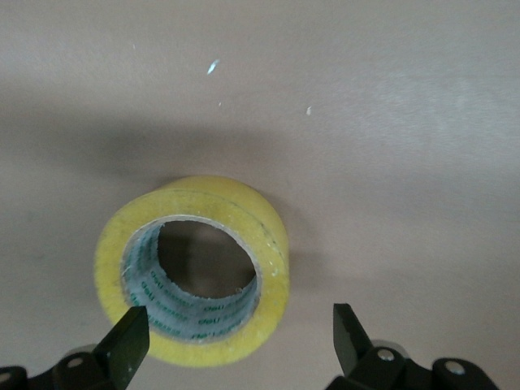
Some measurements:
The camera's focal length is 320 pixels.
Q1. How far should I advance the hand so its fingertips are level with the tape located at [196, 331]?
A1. 2.1 cm.

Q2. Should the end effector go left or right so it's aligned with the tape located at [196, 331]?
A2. Left.

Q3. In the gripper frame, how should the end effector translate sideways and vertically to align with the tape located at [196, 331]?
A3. 2.8 cm left, then 2.3 cm down.

